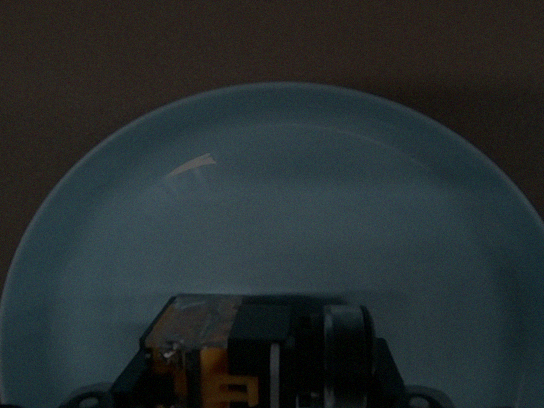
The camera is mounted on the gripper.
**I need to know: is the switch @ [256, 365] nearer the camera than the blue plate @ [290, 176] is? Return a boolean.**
true

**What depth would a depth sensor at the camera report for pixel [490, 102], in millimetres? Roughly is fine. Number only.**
140

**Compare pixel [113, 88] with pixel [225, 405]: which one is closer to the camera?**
pixel [225, 405]

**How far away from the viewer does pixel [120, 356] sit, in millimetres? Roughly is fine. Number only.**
156

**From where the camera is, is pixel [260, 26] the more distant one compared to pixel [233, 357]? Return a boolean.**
true

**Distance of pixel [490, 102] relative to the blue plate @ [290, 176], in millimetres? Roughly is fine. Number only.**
69

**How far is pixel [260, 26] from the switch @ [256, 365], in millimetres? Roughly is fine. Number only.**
103

